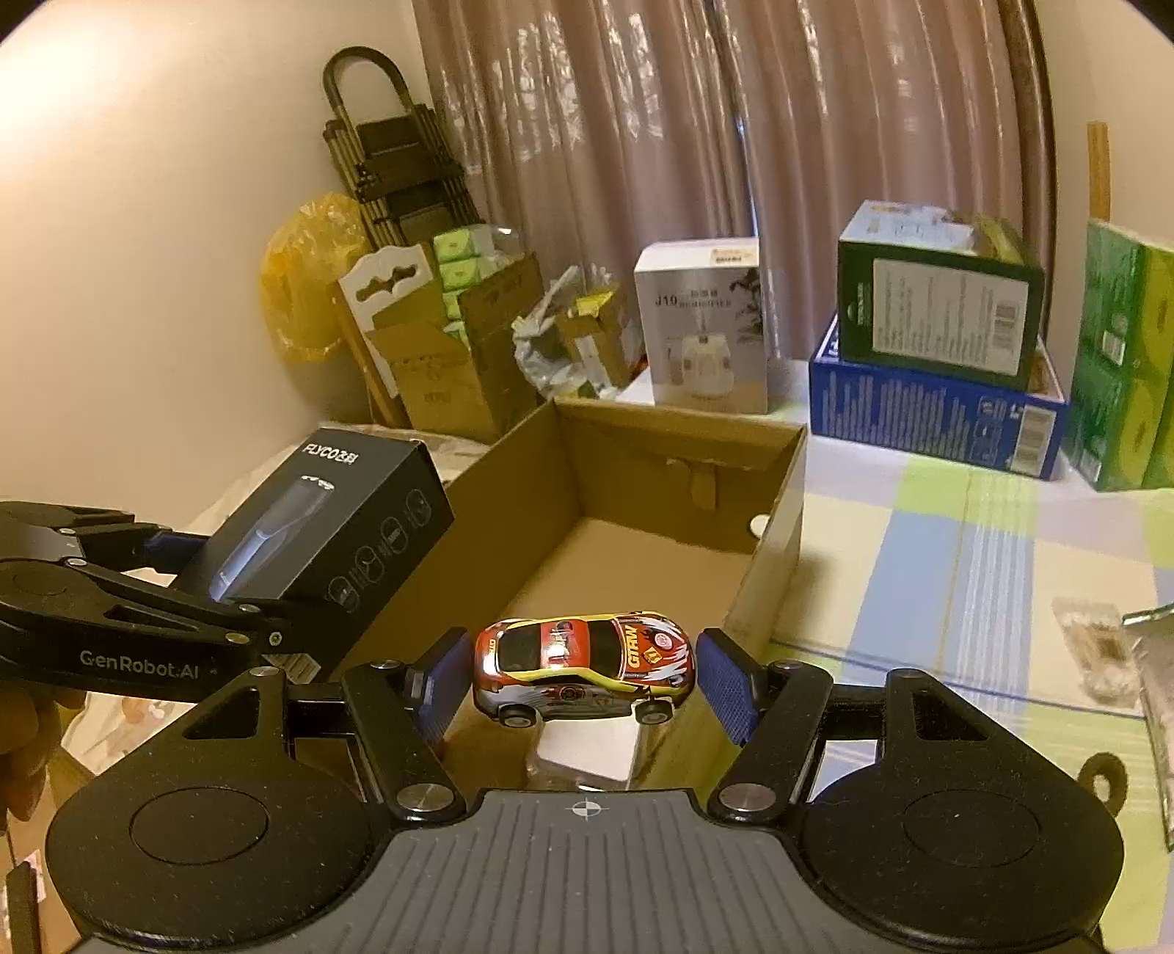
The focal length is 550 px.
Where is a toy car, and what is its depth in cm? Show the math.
Location: (569, 667)
Endpoints: (582, 617), (584, 718)
Span in the image = sqrt((584 - 582)^2 + (718 - 617)^2) = 101 px
Actual span: about 2.5 cm
Depth = focal length * actual span / span in the image = 550 * 2.5 / 101 = 13.6 cm
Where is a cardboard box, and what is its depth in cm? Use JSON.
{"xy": [939, 289], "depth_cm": 38.8}
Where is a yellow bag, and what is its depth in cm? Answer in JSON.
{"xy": [320, 243], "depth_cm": 124.0}
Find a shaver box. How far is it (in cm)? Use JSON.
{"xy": [340, 525], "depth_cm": 19.2}
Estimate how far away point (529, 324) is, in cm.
117.3
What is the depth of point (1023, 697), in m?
0.27
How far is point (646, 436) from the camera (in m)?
0.42
